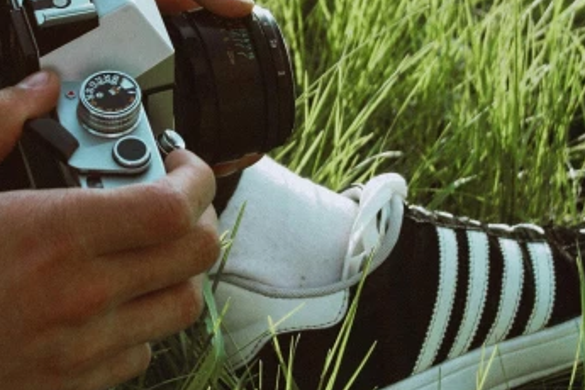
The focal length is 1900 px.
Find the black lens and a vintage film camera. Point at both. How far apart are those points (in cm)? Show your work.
Black lens: pixel (231, 83), depth ≈ 81.6 cm
Vintage film camera: pixel (129, 65), depth ≈ 77.1 cm
Offset across the image ≈ 4.3 cm
Depth offset = 81.6 - 77.1 = 4.5 cm
Total distance = √(offset across the image² + depth offset²) = √(4.3² + 4.5²) = 6.2 cm
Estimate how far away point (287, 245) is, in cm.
88.5
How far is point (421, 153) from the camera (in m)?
1.02
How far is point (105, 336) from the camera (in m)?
0.72
